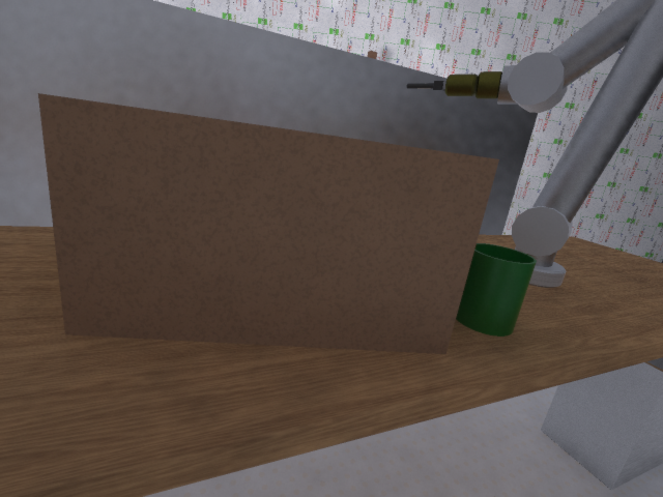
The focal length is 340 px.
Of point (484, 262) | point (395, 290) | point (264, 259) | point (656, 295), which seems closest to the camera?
point (264, 259)

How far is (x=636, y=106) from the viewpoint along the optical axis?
0.564 m

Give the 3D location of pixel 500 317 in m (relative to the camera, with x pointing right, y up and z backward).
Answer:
(0.220, -0.089, -0.446)

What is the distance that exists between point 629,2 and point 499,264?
0.514 meters

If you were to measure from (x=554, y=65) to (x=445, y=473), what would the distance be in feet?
3.700

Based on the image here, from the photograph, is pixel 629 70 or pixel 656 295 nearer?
pixel 629 70

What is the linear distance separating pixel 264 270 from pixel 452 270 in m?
0.195

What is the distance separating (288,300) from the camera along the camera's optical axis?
0.353 meters

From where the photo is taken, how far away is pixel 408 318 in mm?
376

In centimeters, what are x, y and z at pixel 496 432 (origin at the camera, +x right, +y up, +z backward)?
(60.7, -67.5, -126.2)

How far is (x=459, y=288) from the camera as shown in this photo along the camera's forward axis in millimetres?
371

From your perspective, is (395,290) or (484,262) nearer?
(395,290)

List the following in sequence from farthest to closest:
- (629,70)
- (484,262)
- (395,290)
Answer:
1. (629,70)
2. (484,262)
3. (395,290)

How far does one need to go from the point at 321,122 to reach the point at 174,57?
0.422m

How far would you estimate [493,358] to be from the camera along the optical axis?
0.401 meters

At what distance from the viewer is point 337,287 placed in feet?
1.163

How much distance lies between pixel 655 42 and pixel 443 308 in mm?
559

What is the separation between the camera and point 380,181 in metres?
0.325

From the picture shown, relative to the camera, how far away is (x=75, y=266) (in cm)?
31.8

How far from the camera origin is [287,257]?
13.32 inches

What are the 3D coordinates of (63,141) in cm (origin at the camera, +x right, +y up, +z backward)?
(-22.2, 8.9, -28.5)

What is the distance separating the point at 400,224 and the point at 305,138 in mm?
123

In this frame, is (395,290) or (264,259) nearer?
(264,259)
